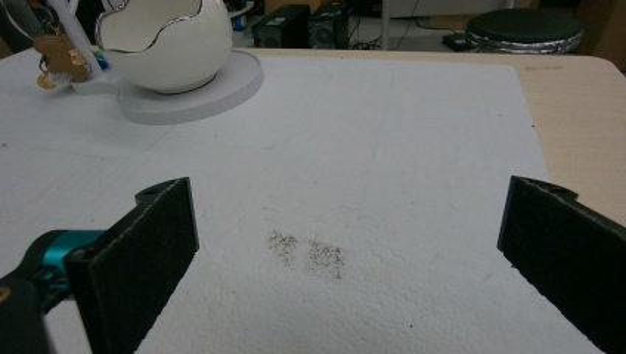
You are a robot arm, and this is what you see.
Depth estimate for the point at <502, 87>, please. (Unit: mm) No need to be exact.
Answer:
roughly 316 mm
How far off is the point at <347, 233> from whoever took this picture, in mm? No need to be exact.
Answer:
roughly 200 mm
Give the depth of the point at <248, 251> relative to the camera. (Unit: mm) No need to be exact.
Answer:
roughly 197 mm
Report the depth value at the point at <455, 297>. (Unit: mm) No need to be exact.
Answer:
roughly 164 mm
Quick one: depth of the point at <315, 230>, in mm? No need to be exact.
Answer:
roughly 204 mm
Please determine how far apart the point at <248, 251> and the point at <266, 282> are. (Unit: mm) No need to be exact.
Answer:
roughly 26 mm
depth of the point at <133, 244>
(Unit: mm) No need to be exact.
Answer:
roughly 65 mm
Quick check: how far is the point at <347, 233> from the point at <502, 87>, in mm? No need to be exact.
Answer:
roughly 238 mm
